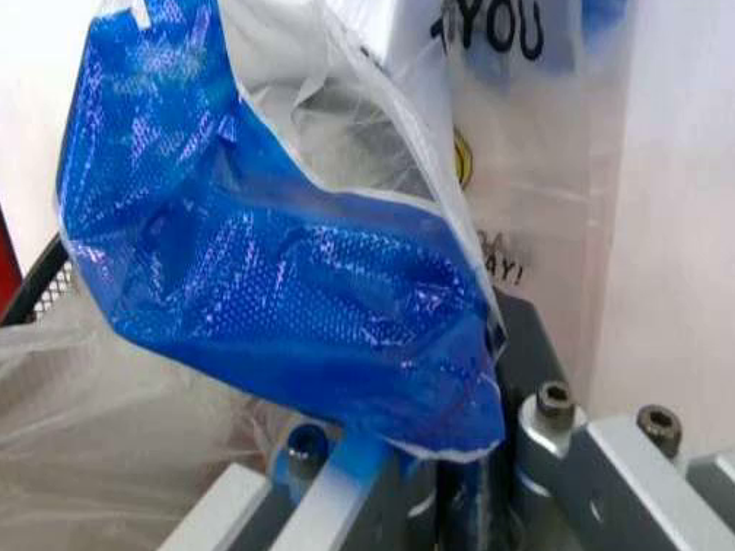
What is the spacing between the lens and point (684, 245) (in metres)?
0.31

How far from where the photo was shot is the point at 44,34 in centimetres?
60.9

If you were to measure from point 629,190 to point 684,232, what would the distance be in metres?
0.04

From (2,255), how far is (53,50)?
14.88 inches

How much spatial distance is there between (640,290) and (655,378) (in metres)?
0.05

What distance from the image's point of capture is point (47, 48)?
2.011 feet

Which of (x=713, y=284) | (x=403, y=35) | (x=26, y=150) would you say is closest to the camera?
(x=403, y=35)

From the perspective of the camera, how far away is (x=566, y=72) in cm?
28.5

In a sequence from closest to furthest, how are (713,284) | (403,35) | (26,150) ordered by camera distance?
1. (403,35)
2. (713,284)
3. (26,150)

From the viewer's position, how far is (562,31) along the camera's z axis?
0.907ft

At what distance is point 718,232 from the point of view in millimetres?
298

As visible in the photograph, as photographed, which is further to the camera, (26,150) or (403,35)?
(26,150)

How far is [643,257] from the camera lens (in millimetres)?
325

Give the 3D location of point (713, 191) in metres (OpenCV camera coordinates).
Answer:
(0.224, -0.041, 0.294)

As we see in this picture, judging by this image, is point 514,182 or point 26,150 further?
point 26,150

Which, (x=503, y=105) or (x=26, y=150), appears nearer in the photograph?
(x=503, y=105)

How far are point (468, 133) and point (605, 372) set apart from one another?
17.6 cm

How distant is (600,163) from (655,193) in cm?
4.0

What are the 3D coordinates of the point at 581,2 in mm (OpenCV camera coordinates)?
(123, -118, 268)

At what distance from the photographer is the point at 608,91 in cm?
30.2

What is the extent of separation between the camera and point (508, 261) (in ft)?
1.23

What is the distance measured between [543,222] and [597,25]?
106 millimetres

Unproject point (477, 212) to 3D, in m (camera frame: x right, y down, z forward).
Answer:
(0.088, -0.038, 0.376)
